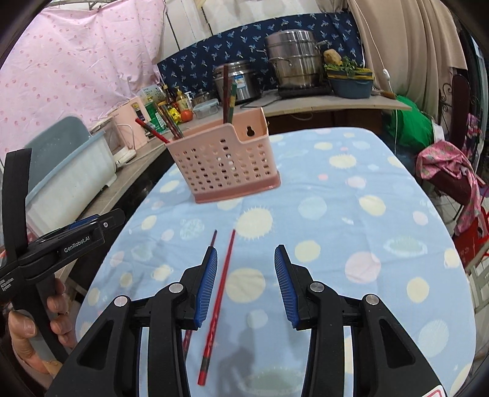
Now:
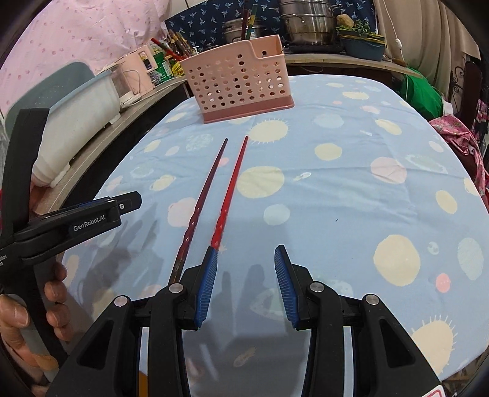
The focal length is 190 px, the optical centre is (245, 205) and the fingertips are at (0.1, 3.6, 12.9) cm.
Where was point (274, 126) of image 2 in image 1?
[260, 216]
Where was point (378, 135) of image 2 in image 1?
[359, 222]
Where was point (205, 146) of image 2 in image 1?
[197, 235]
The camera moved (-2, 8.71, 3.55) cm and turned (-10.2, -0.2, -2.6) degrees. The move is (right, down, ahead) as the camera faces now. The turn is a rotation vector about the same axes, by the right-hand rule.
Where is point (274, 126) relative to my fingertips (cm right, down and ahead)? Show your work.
In image 1: (260, 216)
Lens distortion: too large to triangulate
Estimated depth: about 27.7 cm
Right of the camera: about 4.6 cm
Down from the camera: about -12.4 cm
Offset = (right, down, depth) - fingertips = (4.6, -12.4, 27.7) - (0.1, 3.6, 12.9) = (4.5, -16.0, 14.8) cm
Between the fingers? no
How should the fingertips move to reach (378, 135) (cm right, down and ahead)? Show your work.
In image 1: (359, 222)
Lens distortion: too large to triangulate
Estimated depth: about 20.5 cm
Right of the camera: about 18.6 cm
Down from the camera: about -9.8 cm
Offset = (right, down, depth) - fingertips = (18.6, -9.8, 20.5) - (0.1, 3.6, 12.9) = (18.5, -13.4, 7.6) cm
Between the fingers? no
